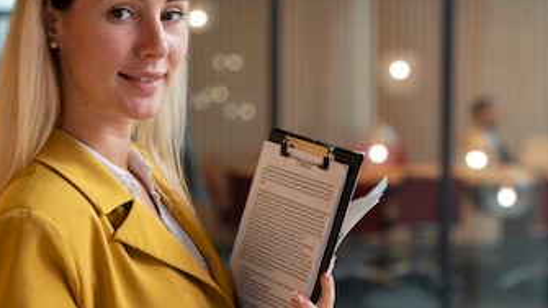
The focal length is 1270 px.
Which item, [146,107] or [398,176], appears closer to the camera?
[146,107]

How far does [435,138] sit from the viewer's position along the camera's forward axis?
713 cm

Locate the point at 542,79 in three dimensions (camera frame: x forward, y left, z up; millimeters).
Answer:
(7141, -1518, 422)

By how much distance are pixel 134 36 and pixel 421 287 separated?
18.3ft

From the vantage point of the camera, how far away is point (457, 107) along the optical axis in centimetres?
713

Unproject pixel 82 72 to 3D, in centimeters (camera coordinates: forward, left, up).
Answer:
(177, 26, 11)

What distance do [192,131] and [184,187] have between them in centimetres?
479

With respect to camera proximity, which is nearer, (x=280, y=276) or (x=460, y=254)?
(x=280, y=276)

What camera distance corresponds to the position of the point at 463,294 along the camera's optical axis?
7.20 m

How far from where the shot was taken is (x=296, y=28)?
7.01 meters

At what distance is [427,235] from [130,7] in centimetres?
554

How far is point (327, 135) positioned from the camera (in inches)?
277

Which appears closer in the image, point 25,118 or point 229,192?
point 25,118

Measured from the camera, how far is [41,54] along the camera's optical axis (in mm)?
1748

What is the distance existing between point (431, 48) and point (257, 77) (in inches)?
39.0

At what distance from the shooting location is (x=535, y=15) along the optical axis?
709cm

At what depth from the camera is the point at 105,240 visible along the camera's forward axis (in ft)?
5.49

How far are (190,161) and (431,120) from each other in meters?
1.37

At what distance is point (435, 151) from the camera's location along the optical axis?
7124 mm

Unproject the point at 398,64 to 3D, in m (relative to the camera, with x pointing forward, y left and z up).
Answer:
(7.09, -0.70, 0.50)

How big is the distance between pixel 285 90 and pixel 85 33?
208 inches
